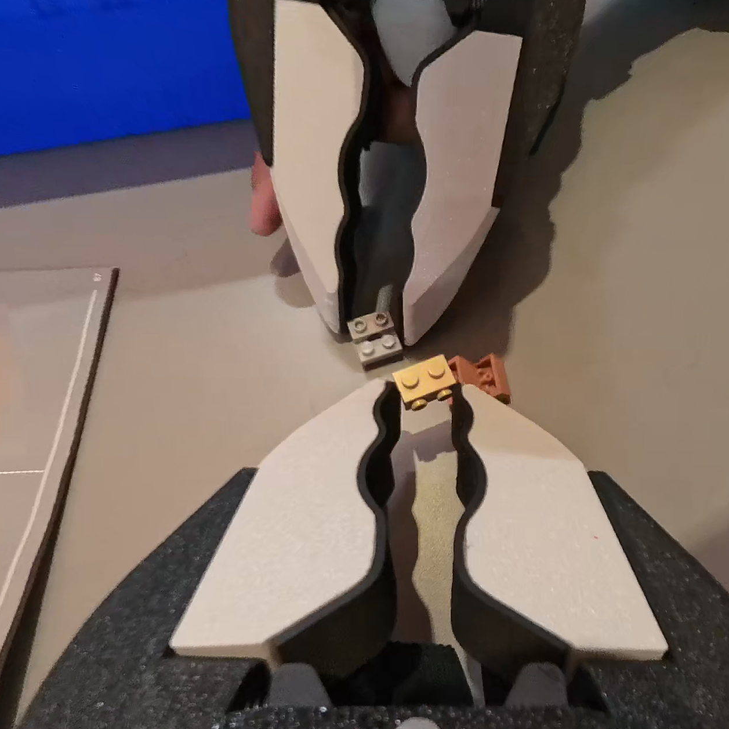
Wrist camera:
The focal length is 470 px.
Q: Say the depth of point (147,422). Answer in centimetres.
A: Roughly 17.8cm
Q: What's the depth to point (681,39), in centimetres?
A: Roughly 24.0cm
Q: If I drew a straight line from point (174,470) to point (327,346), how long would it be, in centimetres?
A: Roughly 6.9cm
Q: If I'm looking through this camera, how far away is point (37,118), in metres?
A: Roughly 0.237m
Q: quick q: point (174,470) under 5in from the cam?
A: No
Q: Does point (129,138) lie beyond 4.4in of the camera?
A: Yes
